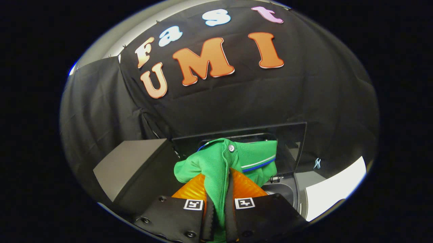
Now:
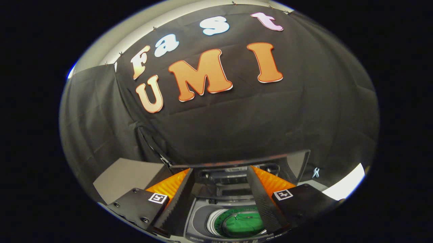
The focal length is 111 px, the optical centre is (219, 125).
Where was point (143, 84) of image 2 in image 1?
[148, 72]
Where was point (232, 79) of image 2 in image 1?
[234, 64]
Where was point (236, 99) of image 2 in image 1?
[238, 83]
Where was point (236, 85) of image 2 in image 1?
[238, 70]
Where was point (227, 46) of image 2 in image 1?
[229, 35]
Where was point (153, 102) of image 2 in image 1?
[158, 87]
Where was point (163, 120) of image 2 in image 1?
[167, 105]
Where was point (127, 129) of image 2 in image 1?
[131, 116]
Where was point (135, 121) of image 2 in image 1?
[139, 107]
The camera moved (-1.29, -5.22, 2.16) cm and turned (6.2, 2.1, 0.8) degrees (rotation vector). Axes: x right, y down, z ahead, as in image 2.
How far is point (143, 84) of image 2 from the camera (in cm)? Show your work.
Match in image 1: (148, 72)
Lens distortion: too large to triangulate
Depth by eye ~ 76.8 cm
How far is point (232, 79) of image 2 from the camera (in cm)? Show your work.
Match in image 1: (234, 64)
Lens distortion: too large to triangulate
Depth by eye ~ 59.4 cm
